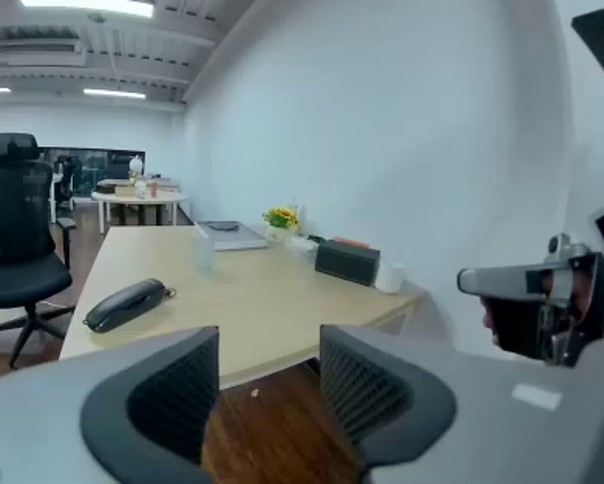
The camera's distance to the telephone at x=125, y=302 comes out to 38.7 cm.
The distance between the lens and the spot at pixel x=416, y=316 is 83.3 cm.
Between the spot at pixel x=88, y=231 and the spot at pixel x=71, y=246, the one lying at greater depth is the spot at pixel x=88, y=231.
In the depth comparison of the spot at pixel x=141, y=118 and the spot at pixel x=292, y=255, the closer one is the spot at pixel x=292, y=255.
